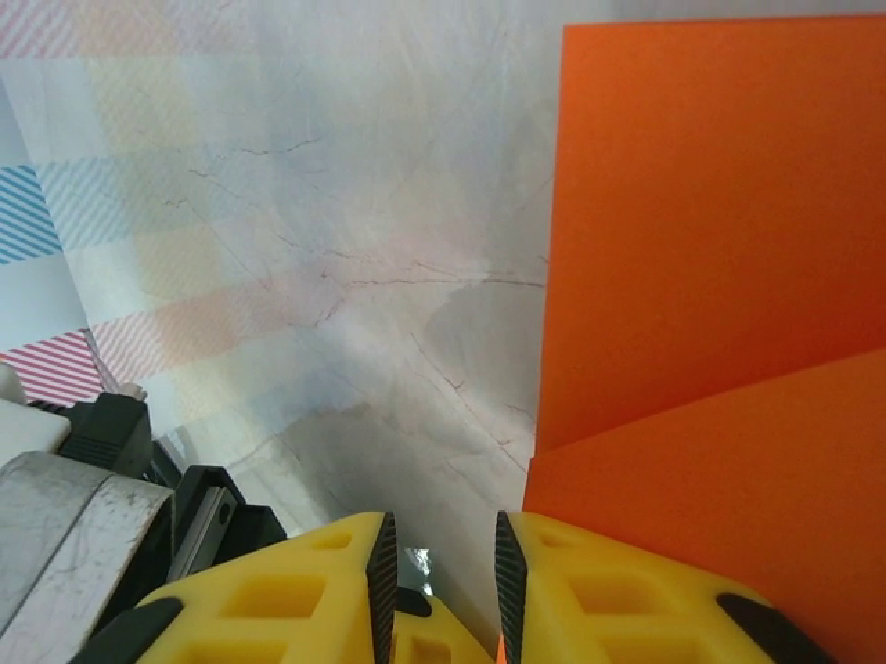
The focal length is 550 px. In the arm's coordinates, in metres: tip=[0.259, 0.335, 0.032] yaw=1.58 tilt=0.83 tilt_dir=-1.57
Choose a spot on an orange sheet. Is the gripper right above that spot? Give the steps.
Orange sheet: pixel (717, 235)
Spot straight below the gripper: (528, 478)
Error right in the picture ≈ 0.028 m
Error up in the picture ≈ 0.056 m
Picture right, in the arm's axes = (cos(yaw), sin(yaw)) = (cos(1.58), sin(1.58)) = (-0.009, 1.000)
Picture up, in the arm's axes = (-sin(yaw), cos(yaw)) = (-1.000, -0.009)
Move = error right × picture right + error up × picture up = 0.028 × (-0.009, 1.000) + 0.056 × (-1.000, -0.009) = (-0.056, 0.027) m
Goal = tip + move = (0.259, 0.335) + (-0.056, 0.027) = (0.203, 0.362) m
Length of the move = √((-0.056)² + 0.027²) = 0.062 m
Lined up (within 0.02 m)? 0.062 ≥ 0.02, so no
